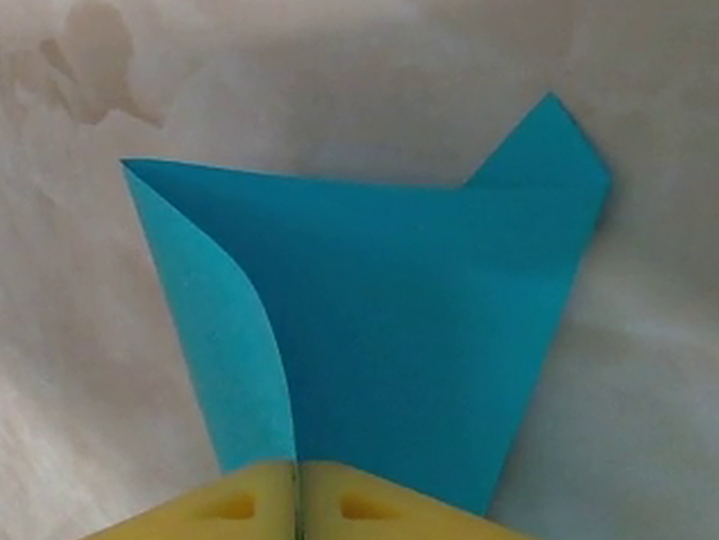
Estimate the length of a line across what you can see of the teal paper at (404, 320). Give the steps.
True size ≈ 5.5 cm
Edges: (185, 354), (564, 297)
Size in the image = √((564 - 185)² + (354 - 297)²) = 383 px
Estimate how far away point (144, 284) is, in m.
0.21
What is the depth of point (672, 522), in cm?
11.7
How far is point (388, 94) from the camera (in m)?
0.13
